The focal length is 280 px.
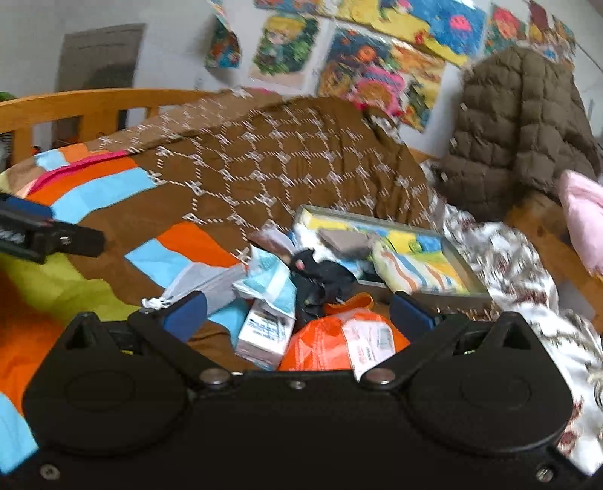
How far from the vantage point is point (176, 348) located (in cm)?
6.6

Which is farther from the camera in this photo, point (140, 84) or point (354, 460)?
point (140, 84)

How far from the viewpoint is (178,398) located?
0.152 ft

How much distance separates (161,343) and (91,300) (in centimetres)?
32.5

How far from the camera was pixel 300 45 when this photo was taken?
1257 mm

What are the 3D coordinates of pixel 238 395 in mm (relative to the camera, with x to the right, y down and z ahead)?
(-16, 32, 51)

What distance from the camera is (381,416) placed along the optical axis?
46 millimetres

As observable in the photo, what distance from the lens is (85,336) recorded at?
2.52 inches

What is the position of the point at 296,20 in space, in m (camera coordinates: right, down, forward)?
(-0.089, -1.241, 1.177)

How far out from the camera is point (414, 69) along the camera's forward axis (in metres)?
1.265

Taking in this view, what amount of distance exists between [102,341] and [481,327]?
11.8 cm

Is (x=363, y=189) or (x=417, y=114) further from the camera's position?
(x=417, y=114)

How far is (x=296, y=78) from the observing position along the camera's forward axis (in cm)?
135.8

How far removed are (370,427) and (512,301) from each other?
28.28 inches

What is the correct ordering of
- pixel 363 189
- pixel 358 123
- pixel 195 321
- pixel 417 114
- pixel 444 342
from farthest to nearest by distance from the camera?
1. pixel 417 114
2. pixel 358 123
3. pixel 363 189
4. pixel 195 321
5. pixel 444 342

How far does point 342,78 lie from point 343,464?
1624 mm

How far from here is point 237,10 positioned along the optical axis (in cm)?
113.8
